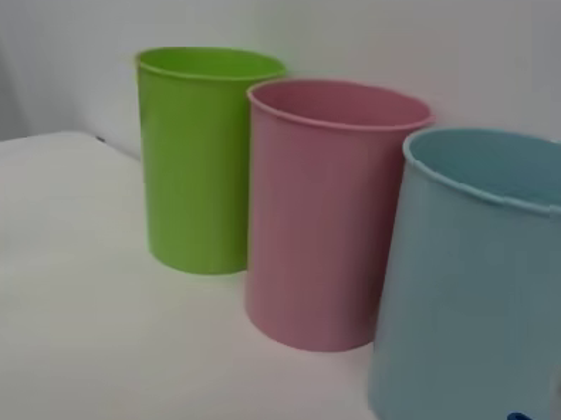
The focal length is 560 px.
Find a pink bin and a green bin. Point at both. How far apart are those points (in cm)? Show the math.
Pink bin: pixel (325, 231), depth ≈ 47.2 cm
Green bin: pixel (198, 161), depth ≈ 56.7 cm
Gap in the image plane ≈ 14.8 cm
Depth gap = 56.7 - 47.2 = 9.5 cm
Straight-line distance = √(gap in the image plane² + depth gap²) = √(14.8² + 9.5²) = 17.6 cm
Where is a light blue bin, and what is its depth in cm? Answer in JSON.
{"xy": [492, 310], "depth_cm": 35.8}
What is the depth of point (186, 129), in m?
0.550
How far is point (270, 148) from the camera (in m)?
0.457
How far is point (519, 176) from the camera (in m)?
0.448
